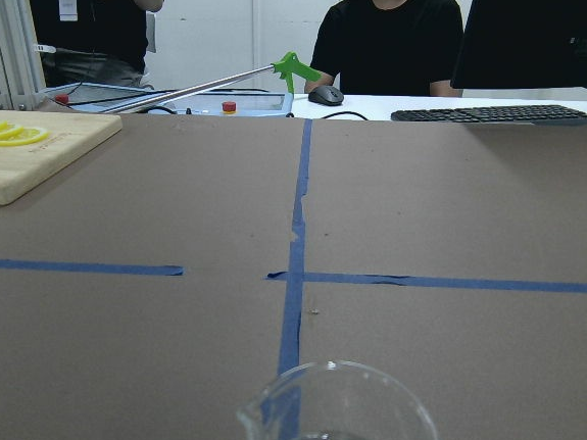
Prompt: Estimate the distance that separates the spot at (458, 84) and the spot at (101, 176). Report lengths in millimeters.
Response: I get 517 mm.

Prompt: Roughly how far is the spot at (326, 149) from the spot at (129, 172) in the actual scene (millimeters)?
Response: Around 216 mm.

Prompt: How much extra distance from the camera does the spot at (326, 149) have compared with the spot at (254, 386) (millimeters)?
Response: 323 mm behind.

